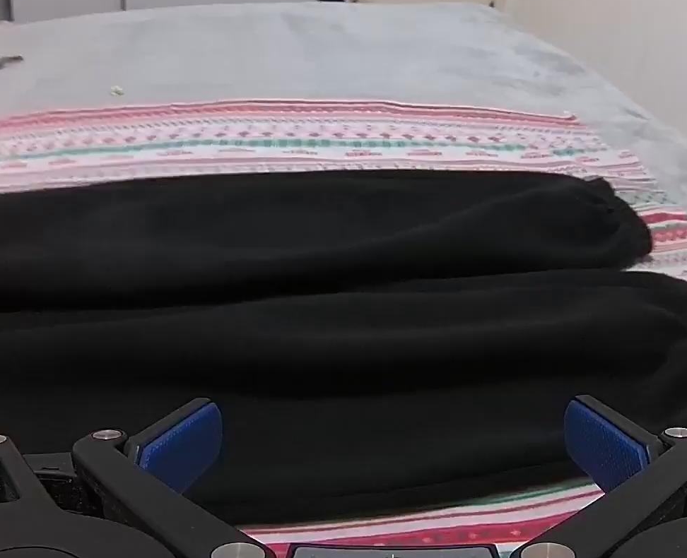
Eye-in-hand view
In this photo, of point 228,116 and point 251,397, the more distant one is point 228,116.
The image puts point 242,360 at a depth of 11.4 in.
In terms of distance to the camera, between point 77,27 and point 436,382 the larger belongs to point 77,27.
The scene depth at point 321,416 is 10.9 in.
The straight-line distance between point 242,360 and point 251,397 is 0.8 in.
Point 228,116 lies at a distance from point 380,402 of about 17.2 in.
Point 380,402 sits 11.3 in from the camera.
